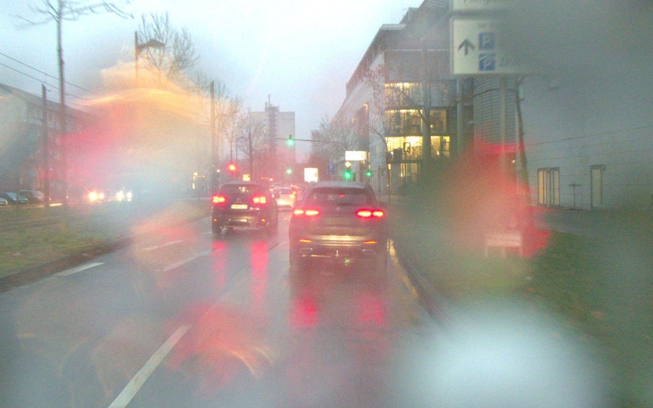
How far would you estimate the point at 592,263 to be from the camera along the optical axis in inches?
457

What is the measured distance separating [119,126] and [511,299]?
6522 cm

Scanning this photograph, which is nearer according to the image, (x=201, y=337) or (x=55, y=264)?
(x=201, y=337)

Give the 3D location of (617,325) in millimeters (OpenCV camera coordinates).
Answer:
(2755, 1093, 6713)

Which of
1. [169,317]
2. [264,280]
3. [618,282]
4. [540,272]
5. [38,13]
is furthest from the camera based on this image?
[38,13]

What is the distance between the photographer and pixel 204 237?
20.8 metres

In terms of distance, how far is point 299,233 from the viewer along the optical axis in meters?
12.3

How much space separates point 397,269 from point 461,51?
3.81 meters

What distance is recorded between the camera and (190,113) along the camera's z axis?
43.6 metres

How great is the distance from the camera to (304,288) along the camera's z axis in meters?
12.3

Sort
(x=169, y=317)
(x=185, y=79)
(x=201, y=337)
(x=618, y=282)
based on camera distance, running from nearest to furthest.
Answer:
(x=201, y=337) → (x=169, y=317) → (x=618, y=282) → (x=185, y=79)

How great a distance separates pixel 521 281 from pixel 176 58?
22.6 meters

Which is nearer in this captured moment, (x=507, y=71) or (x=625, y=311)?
(x=625, y=311)

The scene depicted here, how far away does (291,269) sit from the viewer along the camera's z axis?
1226cm

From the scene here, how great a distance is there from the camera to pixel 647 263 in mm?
11423

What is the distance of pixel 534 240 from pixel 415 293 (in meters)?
4.54

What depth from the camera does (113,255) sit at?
15.1 metres

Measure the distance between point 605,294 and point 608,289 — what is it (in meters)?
0.24

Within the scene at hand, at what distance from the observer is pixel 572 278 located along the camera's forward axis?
978 cm

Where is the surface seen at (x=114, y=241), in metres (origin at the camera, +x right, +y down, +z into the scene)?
(-5.22, 0.89, 17.13)

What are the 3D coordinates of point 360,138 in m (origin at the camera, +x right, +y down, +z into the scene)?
(3.23, -5.90, 66.65)

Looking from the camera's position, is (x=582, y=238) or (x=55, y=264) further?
(x=582, y=238)

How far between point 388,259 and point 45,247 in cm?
799
